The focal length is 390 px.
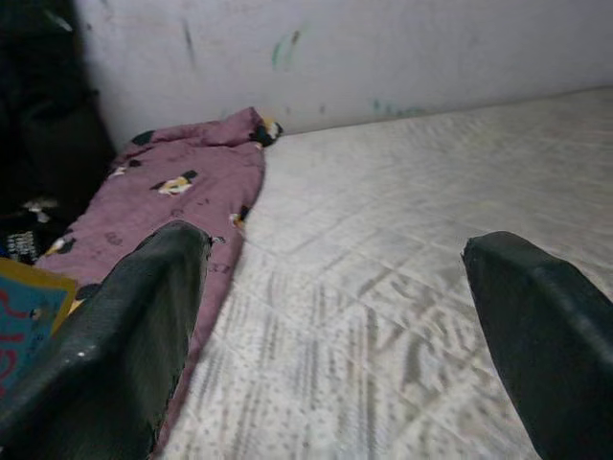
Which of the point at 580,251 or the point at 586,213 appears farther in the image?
the point at 586,213

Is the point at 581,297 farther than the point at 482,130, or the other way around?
the point at 482,130

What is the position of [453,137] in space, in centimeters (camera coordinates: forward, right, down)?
(112.7, 42.3, -25.6)

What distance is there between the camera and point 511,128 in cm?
111.1

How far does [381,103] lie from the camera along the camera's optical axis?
1.327m

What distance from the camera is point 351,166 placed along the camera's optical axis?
42.35 inches

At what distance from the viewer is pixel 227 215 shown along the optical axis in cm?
89.8

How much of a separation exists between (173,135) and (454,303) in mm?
1102

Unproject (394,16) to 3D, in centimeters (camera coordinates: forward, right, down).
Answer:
(119.9, 26.8, -64.2)

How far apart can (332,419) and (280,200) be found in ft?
1.937

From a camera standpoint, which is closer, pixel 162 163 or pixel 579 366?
pixel 579 366

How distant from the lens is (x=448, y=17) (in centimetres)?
119.0

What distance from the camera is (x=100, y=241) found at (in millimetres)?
913

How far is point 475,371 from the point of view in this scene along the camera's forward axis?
498 mm

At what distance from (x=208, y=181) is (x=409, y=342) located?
0.725 m

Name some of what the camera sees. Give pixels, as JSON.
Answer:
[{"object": "book", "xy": [24, 316]}]

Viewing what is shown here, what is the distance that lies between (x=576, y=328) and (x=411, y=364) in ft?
1.633

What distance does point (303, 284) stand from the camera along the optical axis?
0.698 m
